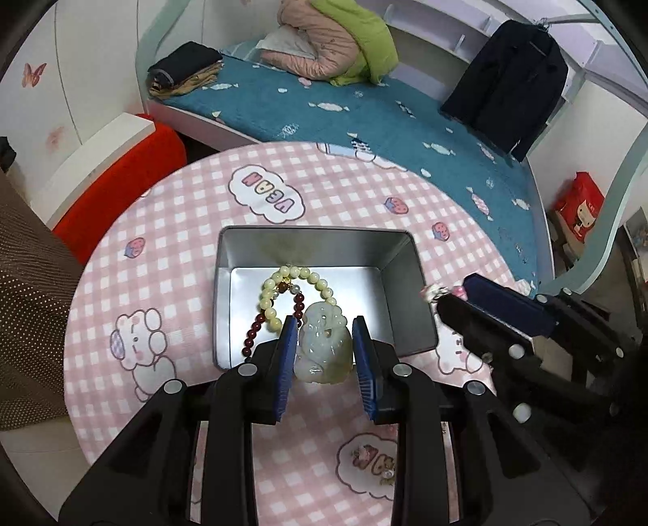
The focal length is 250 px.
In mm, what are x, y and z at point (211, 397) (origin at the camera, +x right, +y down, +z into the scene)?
(-37, 45, 67)

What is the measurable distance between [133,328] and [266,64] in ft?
4.638

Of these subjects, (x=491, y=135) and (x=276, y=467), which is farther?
(x=491, y=135)

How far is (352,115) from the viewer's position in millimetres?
890

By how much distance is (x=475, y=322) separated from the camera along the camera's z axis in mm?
94

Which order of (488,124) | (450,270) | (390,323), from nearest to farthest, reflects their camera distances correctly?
(390,323), (450,270), (488,124)

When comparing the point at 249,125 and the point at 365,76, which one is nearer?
the point at 249,125

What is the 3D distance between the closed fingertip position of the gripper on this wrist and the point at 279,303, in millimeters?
86

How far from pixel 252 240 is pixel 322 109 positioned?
0.906 metres

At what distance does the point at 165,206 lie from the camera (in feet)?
0.738

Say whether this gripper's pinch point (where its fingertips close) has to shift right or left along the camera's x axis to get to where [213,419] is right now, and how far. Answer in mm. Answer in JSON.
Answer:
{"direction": "left", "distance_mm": 30}

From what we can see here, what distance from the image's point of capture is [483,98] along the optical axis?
928mm

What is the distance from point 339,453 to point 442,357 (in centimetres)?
13.6

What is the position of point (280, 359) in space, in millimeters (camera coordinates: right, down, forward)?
(-16, 37, 86)

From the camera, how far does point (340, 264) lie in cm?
23.1

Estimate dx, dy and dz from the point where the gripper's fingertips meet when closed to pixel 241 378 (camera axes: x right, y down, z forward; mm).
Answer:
(-27, 4, -59)

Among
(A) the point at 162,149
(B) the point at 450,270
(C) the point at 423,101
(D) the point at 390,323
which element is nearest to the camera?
(D) the point at 390,323

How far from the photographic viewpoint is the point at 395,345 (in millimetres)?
210

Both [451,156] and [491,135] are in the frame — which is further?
[491,135]

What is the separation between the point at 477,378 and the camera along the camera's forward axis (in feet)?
0.692

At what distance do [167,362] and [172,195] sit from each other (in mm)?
176

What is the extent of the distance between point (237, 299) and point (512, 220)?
1.066m

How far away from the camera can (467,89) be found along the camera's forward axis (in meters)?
0.939

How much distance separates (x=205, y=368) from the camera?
0.558 ft

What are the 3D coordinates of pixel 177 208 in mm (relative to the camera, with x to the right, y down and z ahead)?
(-156, -55, 228)

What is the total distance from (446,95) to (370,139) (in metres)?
0.956

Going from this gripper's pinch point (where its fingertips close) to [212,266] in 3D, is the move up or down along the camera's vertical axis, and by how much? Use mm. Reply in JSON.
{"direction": "up", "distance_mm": 29}
